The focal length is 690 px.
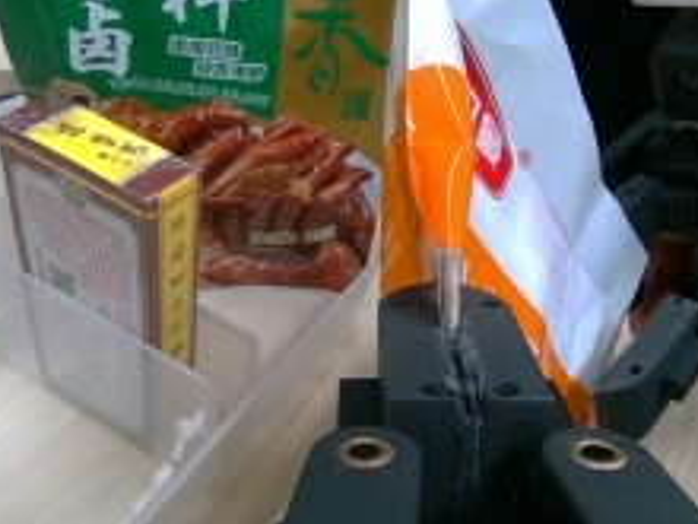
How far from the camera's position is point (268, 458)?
0.928 feet

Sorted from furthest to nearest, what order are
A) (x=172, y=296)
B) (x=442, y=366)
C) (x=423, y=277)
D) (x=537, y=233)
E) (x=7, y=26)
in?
1. (x=7, y=26)
2. (x=172, y=296)
3. (x=537, y=233)
4. (x=423, y=277)
5. (x=442, y=366)

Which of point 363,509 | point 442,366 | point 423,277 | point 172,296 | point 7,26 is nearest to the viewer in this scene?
point 363,509

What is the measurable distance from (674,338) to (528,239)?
5.6cm

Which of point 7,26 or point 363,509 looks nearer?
point 363,509

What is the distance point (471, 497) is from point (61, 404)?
24.5 centimetres

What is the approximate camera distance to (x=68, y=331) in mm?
252

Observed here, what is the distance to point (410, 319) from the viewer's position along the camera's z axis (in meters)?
0.10

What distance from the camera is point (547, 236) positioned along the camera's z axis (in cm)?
16.4

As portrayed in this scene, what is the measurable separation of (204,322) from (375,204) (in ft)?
0.39

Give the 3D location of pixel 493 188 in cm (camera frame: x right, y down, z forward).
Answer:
(2.8, -1.4, 13.5)

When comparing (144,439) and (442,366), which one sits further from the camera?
(144,439)

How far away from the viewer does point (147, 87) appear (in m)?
0.27

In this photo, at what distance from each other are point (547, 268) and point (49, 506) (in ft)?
0.65

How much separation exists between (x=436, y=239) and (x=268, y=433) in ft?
0.68

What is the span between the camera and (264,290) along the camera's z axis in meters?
0.35

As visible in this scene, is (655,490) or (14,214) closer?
(655,490)

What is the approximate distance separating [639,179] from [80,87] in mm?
205

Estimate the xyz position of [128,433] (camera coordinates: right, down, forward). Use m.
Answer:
(-0.088, 0.069, 0.274)

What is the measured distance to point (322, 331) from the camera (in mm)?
290

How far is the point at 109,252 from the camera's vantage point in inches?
8.57

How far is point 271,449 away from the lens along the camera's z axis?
0.941ft

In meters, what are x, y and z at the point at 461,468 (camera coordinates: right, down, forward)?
(0.013, 0.024, 0.079)
